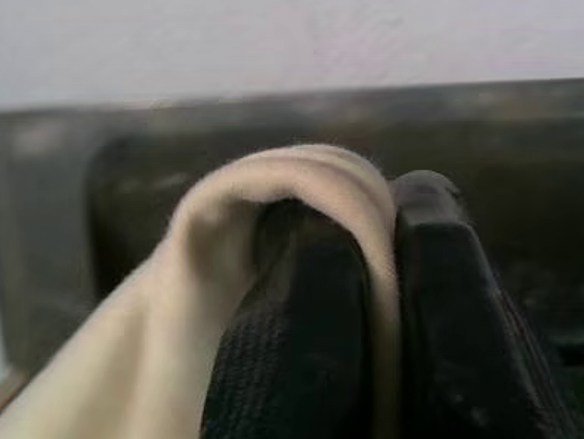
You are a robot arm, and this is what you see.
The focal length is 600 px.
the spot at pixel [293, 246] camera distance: 7.0 cm
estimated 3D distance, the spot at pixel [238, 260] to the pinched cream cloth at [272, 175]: 1.4 cm
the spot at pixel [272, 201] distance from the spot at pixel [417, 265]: 2.2 cm
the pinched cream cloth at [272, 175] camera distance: 7.7 cm
